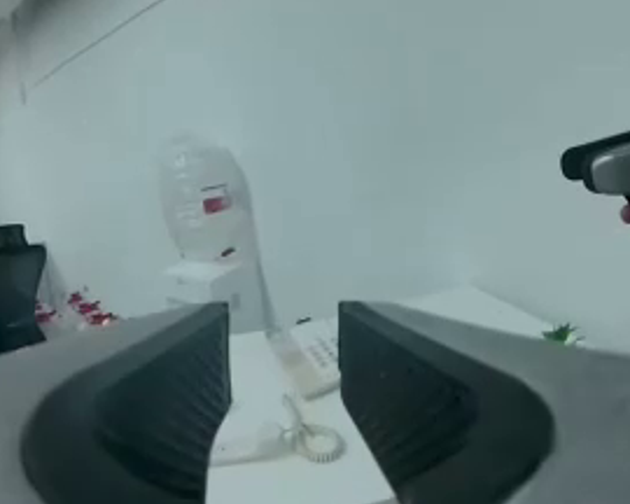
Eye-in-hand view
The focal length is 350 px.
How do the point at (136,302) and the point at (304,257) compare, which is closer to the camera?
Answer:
point at (304,257)
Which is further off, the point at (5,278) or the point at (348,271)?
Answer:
point at (5,278)
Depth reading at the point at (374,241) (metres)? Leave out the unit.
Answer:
1.24
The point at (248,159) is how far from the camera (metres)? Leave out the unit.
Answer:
1.38
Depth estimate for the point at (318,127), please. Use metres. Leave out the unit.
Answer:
1.20
